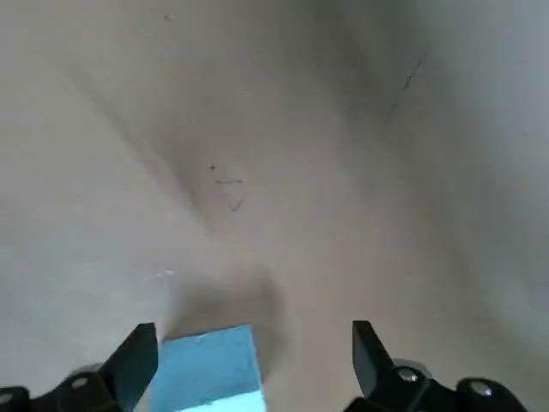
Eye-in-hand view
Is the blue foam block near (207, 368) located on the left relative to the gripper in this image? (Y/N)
Y
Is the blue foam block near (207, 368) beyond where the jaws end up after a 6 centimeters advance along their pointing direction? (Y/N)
N
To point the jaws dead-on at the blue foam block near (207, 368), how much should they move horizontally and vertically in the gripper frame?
3.2 centimeters left, 4.5 centimeters down
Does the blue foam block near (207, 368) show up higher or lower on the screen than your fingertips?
lower
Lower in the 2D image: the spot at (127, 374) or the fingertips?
the spot at (127, 374)
